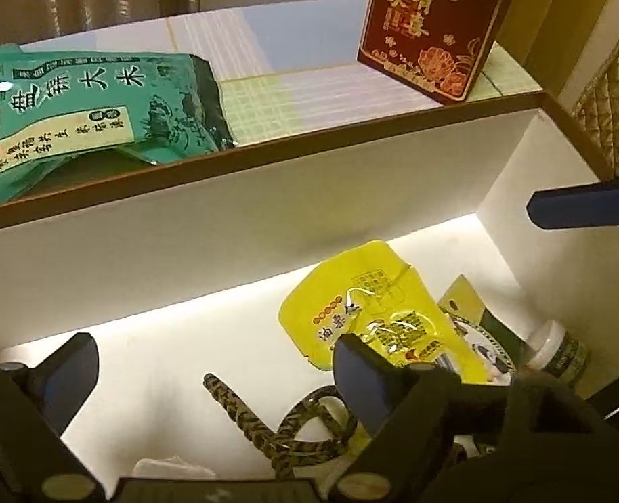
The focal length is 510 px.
Q1. What is the Euclidean distance between the yellow snack pouch near [370, 310] and the white box near [158, 222] in centimetres? Digits only.
A1. 11.7

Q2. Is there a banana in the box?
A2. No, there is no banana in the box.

Q3. Please determine whether the white box near [158, 222] is closer to the camera than the small bottle near [555, 346]. Yes or no?
A3. yes

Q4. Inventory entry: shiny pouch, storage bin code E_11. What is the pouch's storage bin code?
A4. The pouch's storage bin code is E_11.

Q5. How far does the camera sit from the surface at [132, 346] in centimetres? Digits only.
A5. 25.1

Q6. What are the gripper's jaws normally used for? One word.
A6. Grasping

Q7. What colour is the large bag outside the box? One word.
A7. Green

